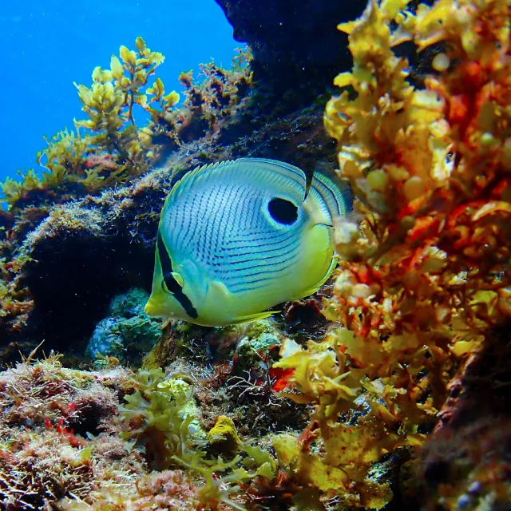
(1) The yellow and white fish seen at (243, 241): how long, in cm?
Solution: 9.5 centimetres
(2) narrower than 3.9 centimetres, the yellow and white fish seen at (243, 241)? (Y/N)
Solution: N
(3) What's the depth of the yellow and white fish seen at (243, 241) in this frame, in cm?
Solution: 21.0 centimetres
